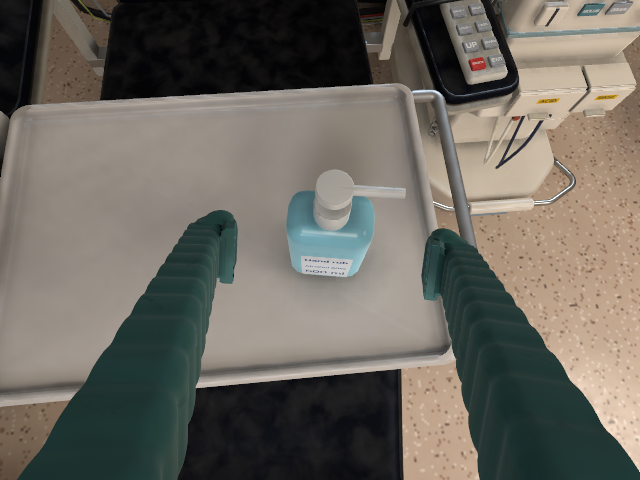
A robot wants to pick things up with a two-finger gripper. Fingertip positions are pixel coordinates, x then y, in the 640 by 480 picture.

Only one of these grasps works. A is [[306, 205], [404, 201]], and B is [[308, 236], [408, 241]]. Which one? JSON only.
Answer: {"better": "A", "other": "slips"}

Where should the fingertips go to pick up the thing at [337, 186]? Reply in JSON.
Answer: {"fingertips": [[346, 164], [347, 244]]}

